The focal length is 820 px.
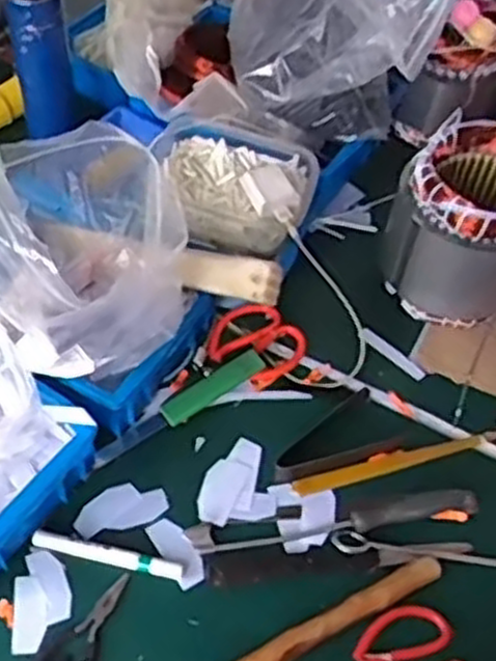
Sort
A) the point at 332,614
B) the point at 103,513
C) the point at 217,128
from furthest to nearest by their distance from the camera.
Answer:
1. the point at 217,128
2. the point at 103,513
3. the point at 332,614

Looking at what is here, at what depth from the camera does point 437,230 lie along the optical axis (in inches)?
32.48

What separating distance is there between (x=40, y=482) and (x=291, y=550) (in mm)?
238

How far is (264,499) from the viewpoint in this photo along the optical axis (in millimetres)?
782

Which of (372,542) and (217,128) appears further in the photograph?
(217,128)

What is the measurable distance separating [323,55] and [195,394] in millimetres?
374

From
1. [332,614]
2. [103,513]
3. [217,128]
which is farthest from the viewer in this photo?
[217,128]

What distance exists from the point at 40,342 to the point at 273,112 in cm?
41.0

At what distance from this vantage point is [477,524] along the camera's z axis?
30.56 inches

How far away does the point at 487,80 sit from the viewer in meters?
1.001

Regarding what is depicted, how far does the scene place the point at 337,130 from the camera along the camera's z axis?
3.129ft

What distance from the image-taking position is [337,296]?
0.852 meters

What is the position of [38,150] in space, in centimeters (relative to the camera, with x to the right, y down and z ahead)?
(-19.1, -16.2, 74.4)

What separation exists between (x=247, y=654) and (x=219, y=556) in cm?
9.2

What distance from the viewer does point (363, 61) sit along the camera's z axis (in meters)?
0.930

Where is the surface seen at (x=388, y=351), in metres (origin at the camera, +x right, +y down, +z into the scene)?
(0.144, 0.025, 0.885)

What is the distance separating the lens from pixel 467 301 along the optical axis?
2.936 feet

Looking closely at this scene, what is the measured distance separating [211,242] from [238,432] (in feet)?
0.700

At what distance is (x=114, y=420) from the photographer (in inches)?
31.29

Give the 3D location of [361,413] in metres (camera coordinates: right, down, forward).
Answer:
(0.112, 0.086, 0.845)

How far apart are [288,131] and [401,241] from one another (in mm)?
192
